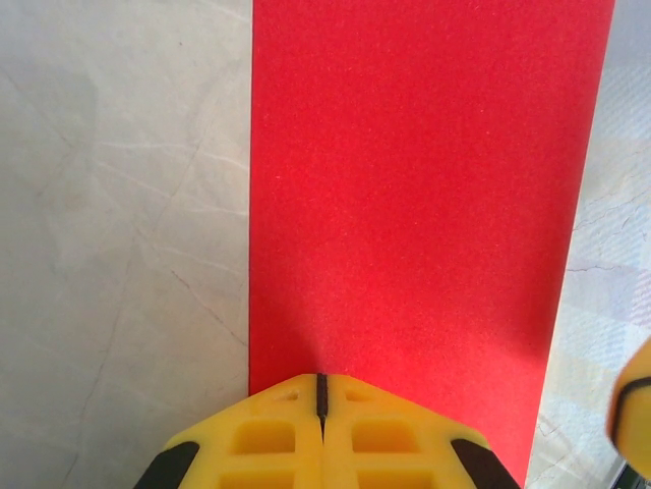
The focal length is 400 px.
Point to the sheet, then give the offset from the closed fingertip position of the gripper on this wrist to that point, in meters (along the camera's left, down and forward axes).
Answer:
(417,204), offset (-0.025, -0.046, 0.011)

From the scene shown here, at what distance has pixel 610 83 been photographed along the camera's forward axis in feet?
0.57

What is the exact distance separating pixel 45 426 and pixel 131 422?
0.042 feet

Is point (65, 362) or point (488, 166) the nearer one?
point (65, 362)

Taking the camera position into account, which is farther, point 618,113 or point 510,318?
point 618,113

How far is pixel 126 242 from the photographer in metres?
0.06

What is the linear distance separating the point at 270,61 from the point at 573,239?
0.552 ft

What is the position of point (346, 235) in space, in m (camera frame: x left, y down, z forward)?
(-0.006, -0.002, 0.091)

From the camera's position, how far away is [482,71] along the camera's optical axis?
0.363 feet

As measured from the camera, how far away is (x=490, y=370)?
151 mm

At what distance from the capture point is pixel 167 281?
68 mm

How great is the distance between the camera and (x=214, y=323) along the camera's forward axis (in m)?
0.07

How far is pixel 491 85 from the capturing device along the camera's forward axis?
0.12 meters

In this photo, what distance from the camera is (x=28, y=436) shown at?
0.194 ft

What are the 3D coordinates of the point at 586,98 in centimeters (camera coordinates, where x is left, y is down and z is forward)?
(-10.6, -5.8, 15.6)

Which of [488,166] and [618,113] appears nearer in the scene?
[488,166]

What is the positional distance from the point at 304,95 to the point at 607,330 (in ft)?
0.85

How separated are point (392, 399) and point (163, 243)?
0.05 metres
